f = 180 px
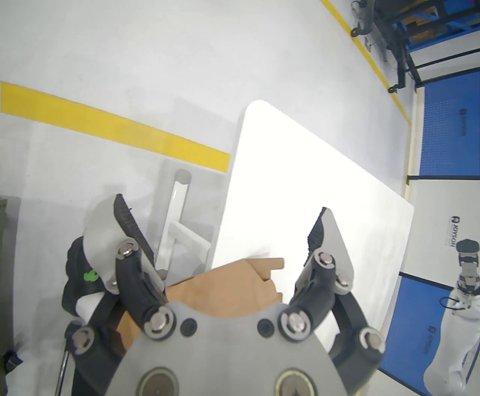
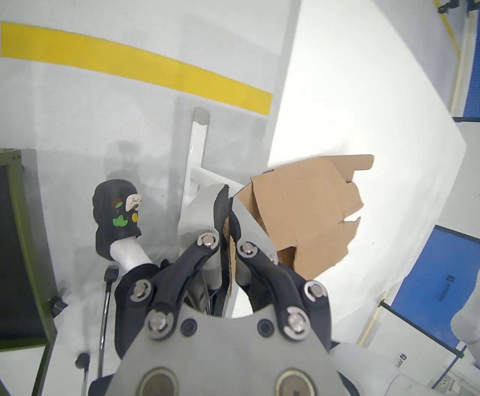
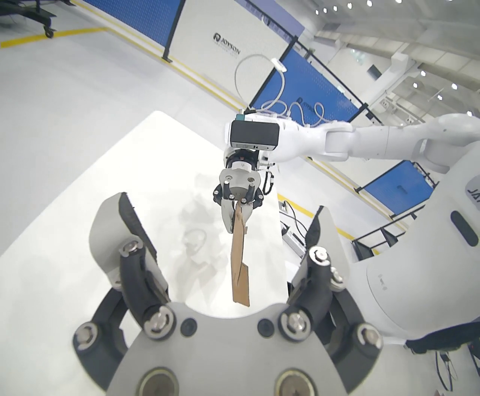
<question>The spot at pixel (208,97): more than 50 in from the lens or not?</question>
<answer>yes</answer>
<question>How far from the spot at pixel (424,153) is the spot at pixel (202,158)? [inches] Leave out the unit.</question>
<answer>24.6</answer>
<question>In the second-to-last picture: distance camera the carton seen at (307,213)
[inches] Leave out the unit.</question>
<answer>7.2</answer>
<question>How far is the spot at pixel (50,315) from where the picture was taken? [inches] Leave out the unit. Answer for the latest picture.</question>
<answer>9.0</answer>
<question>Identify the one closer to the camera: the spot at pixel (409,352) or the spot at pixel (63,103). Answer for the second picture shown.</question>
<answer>spot at pixel (63,103)</answer>
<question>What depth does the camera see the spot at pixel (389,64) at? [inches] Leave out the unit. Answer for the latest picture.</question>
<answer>152.0</answer>
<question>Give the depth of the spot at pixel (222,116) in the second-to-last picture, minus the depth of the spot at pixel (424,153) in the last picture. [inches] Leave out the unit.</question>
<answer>13.9</answer>
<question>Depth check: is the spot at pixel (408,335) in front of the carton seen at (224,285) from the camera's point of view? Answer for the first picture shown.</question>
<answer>no</answer>
